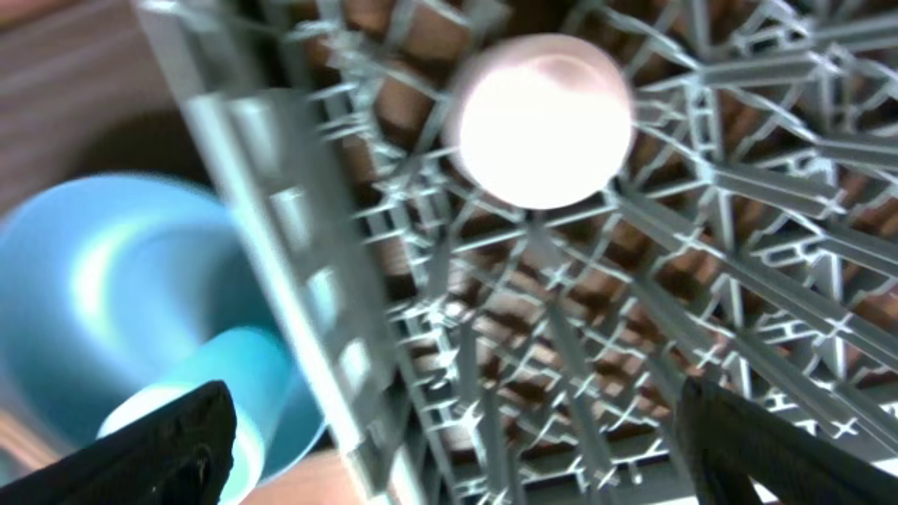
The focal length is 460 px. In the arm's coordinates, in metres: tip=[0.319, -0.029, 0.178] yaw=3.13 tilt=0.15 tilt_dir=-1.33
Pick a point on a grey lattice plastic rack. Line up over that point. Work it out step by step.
Grey lattice plastic rack: at (721, 279)
Where the gripper would land: (457, 226)
Error right in the image ≈ 0.153 m
Error up in the image ≈ -0.029 m
Image right, in the arm's axes = (cos(yaw), sin(yaw)) = (cos(3.13), sin(3.13)) = (-1.000, 0.012)
Image up, in the arm's axes = (-sin(yaw), cos(yaw)) = (-0.012, -1.000)
Move = error right × image right + error up × image up = 0.153 × (-1.000, 0.012) + (-0.029) × (-0.012, -1.000) = (-0.153, 0.031) m
New position = tip + move = (0.319, -0.029) + (-0.153, 0.031) = (0.166, 0.002) m
Length of the move = √((-0.153)² + 0.031²) = 0.156 m
Lined up before the move (within 0.02 m)? 0.156 ≥ 0.02, so no
